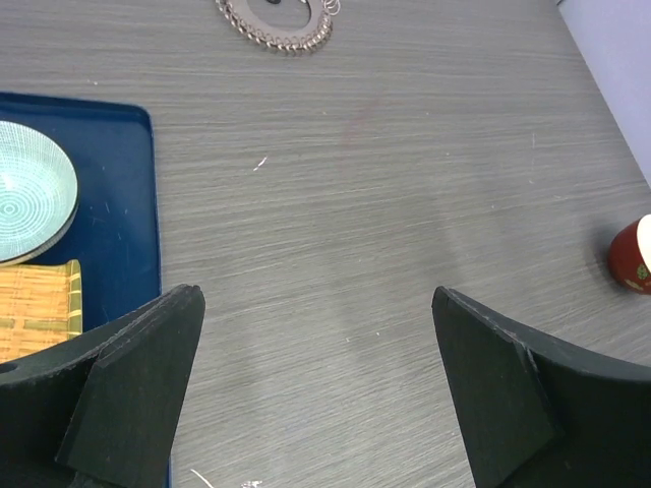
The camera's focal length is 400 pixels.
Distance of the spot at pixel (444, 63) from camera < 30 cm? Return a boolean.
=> False
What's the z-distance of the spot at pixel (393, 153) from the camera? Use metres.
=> Approximately 0.490 m.
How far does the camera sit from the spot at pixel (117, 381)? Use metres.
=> That's 0.087 m.
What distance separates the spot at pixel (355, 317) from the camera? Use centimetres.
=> Close to 39.9 cm.
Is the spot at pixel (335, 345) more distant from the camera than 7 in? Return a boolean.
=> True
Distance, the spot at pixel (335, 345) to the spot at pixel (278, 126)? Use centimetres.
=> The distance is about 24.3 cm.
